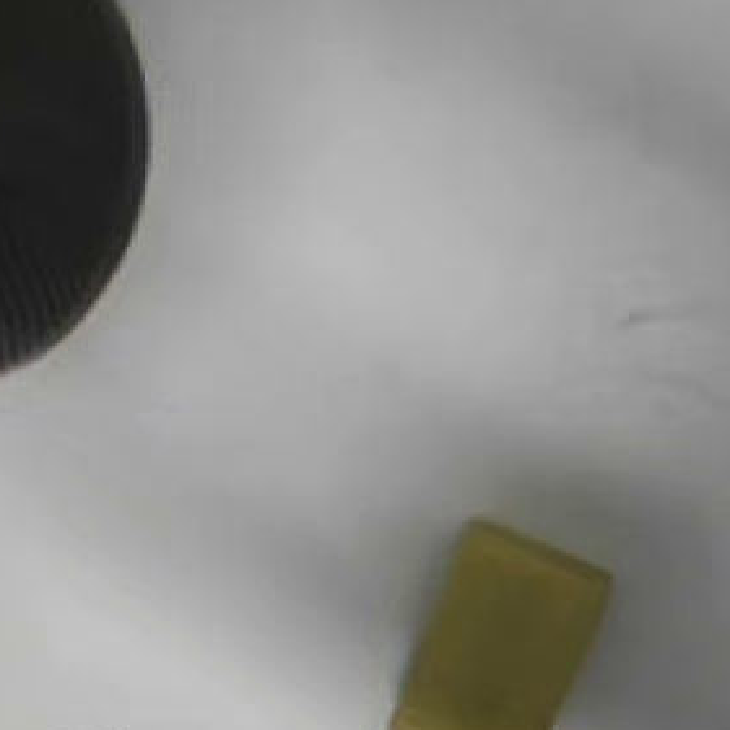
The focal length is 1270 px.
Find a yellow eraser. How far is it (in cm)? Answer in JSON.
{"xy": [502, 653], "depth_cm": 18.5}
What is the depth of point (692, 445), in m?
0.180
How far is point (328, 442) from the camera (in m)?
0.188
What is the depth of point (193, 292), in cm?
18.7
